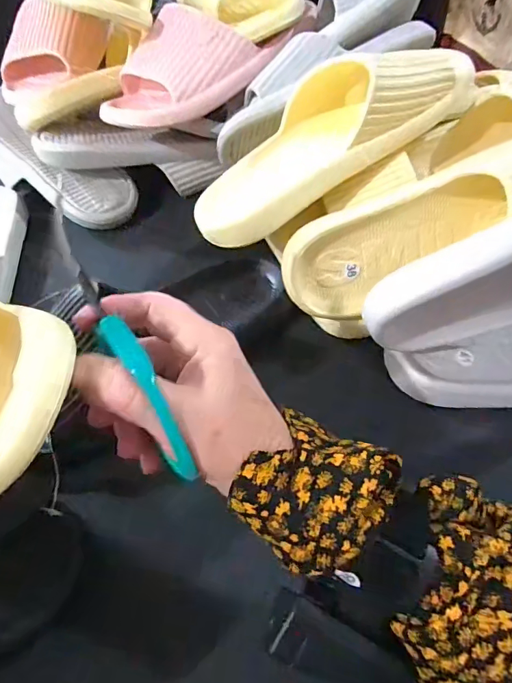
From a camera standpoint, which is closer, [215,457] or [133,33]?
[215,457]

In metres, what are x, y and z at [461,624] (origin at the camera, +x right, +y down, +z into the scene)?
(0.089, 0.122, 0.200)

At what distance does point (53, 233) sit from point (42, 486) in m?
0.324

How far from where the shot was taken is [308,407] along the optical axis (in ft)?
1.244

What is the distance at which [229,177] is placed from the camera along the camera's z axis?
379 mm

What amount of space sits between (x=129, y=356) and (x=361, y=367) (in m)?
0.217

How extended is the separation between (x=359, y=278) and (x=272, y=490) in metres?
0.197

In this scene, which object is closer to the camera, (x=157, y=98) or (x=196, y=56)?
(x=196, y=56)

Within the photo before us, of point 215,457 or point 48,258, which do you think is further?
point 48,258

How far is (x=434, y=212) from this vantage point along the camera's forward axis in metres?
0.341

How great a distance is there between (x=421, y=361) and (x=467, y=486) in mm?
127

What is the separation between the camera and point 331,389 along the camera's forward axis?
1.231 ft

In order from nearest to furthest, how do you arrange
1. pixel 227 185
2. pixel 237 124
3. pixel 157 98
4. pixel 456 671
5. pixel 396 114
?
pixel 456 671 < pixel 396 114 < pixel 227 185 < pixel 237 124 < pixel 157 98

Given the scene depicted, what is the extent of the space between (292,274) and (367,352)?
0.089 metres

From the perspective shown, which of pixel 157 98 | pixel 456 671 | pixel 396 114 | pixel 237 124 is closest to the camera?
pixel 456 671

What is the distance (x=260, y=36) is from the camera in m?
0.459

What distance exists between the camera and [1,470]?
18.8cm

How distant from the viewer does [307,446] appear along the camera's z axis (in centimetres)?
22.1

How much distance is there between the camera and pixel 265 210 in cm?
34.6

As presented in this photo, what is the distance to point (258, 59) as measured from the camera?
0.447 metres

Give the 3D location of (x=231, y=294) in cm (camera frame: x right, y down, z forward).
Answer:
(-2.2, -4.1, 40.7)

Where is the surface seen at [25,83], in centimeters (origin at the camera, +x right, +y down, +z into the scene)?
(-25.7, -28.8, 51.7)

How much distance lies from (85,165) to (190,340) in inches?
15.01
